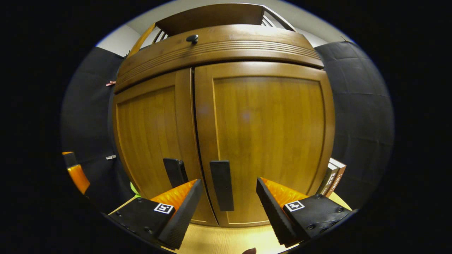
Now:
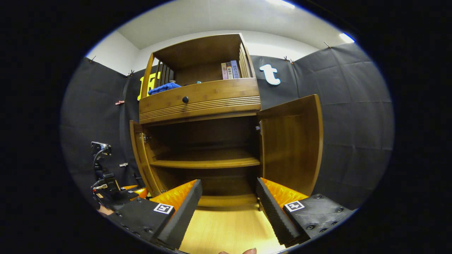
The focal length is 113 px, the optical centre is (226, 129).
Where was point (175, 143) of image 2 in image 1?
hidden
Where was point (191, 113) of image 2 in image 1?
[199, 57]
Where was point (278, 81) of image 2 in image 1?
hidden
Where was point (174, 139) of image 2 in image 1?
hidden
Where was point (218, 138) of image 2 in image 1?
hidden
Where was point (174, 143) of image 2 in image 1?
hidden
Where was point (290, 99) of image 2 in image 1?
hidden
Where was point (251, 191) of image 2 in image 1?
hidden
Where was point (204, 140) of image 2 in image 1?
hidden
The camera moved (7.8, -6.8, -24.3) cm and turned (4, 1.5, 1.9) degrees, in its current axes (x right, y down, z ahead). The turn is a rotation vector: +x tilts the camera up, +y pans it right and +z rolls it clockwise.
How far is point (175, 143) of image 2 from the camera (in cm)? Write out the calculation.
Match in image 1: hidden, so can't triangulate
Depth ≈ 81.3 cm
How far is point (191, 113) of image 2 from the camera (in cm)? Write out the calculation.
Match in image 1: (199, 57)
Lens distortion: too large to triangulate
Depth ≈ 42.1 cm
